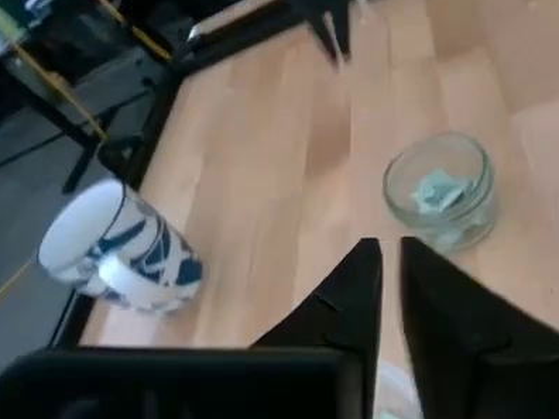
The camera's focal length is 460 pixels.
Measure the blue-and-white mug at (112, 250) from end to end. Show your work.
Real size ~ 12.3 cm
Edge pixels: (63, 208), (177, 307)
Apparent size = sqrt((177 - 63)**2 + (307 - 208)**2) = 151 px
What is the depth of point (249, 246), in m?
0.408
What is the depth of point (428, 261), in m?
0.093
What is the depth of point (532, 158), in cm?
32.6
